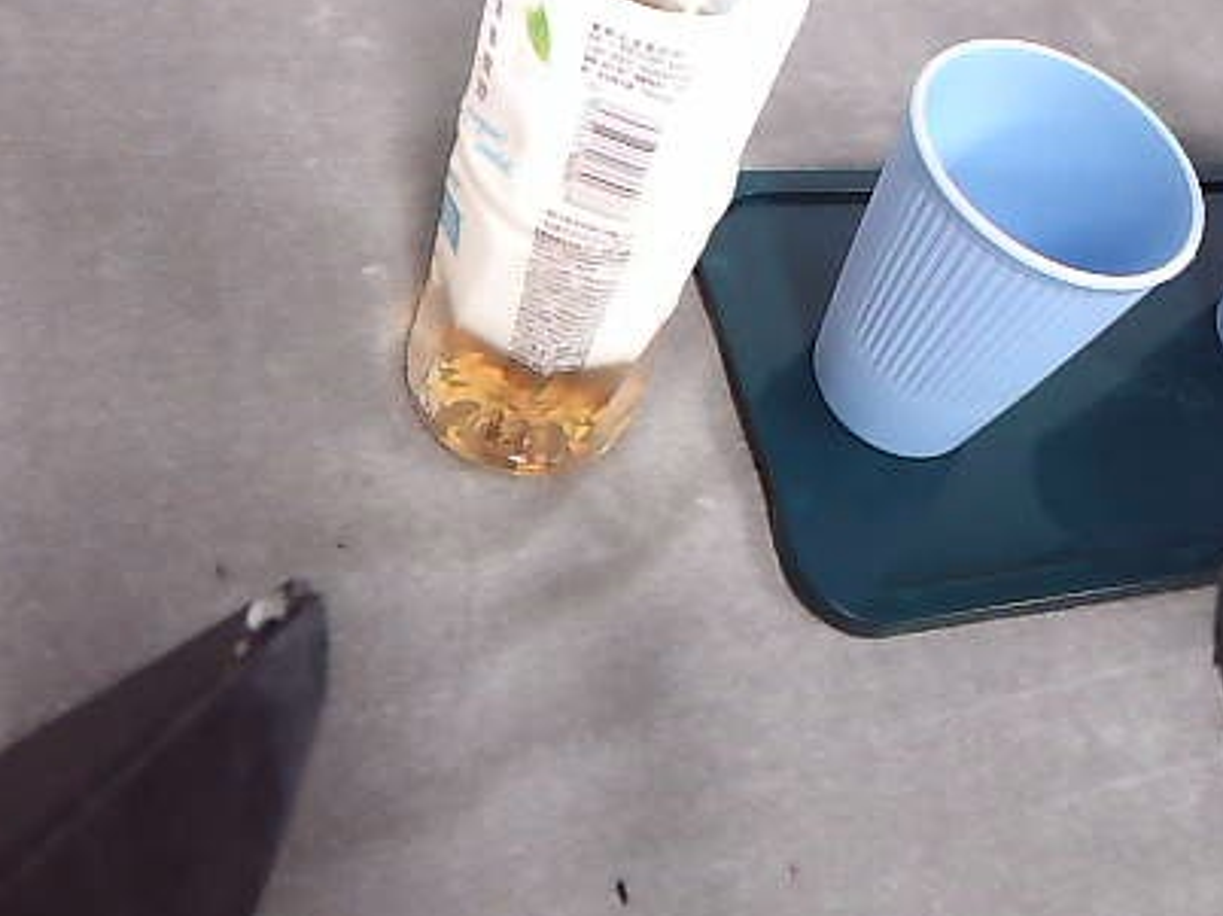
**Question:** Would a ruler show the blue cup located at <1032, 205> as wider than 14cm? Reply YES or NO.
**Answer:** NO.

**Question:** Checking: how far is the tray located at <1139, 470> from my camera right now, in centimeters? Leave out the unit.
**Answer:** 44.1

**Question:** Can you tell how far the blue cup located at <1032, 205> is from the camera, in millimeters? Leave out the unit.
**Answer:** 406

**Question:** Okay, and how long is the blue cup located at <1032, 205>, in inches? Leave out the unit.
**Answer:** 4.7

